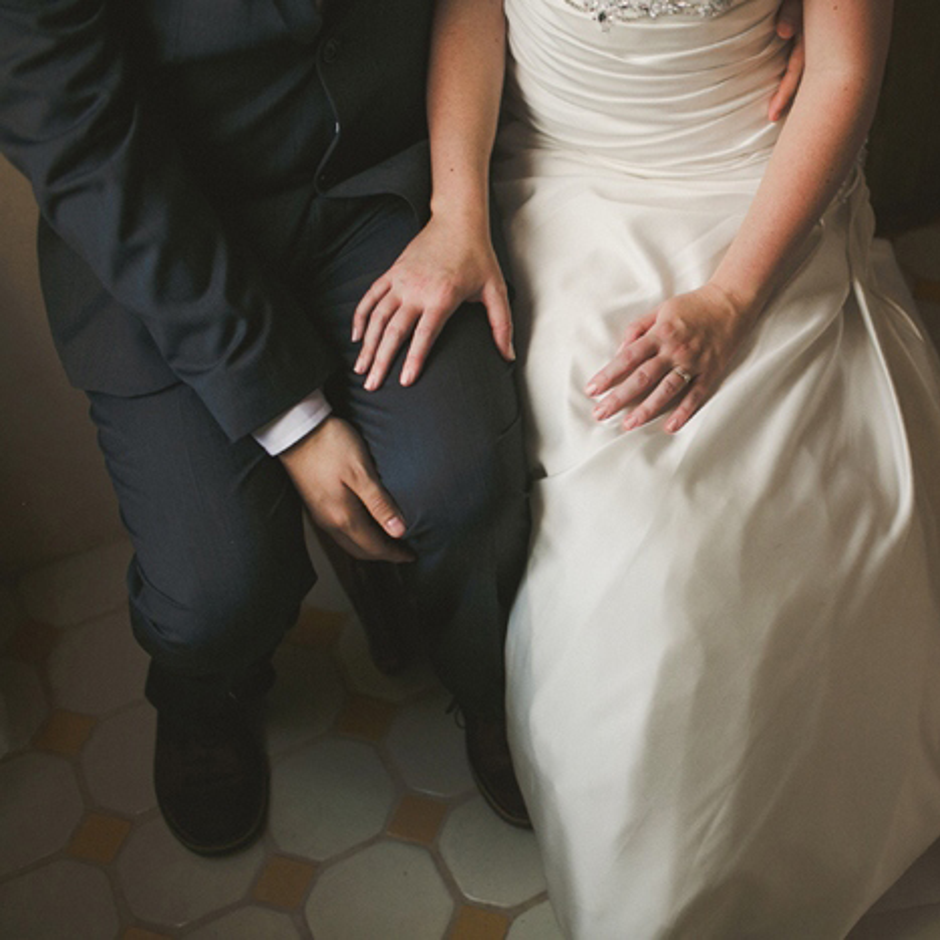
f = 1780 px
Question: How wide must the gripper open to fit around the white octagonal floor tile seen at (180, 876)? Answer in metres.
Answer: ~0.16 metres

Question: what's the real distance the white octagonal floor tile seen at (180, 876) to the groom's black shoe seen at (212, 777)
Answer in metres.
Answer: ~0.12 metres

